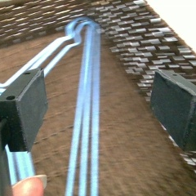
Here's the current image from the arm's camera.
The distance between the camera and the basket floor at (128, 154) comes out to 23.2 cm.
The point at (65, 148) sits 22.2 cm from the camera.
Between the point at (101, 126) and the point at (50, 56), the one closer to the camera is the point at (101, 126).
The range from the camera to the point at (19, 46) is 29.1 cm.
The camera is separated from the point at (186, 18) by 42.9 cm.
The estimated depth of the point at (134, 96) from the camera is 28.0 cm.
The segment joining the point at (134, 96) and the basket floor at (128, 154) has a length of 9.1 cm.
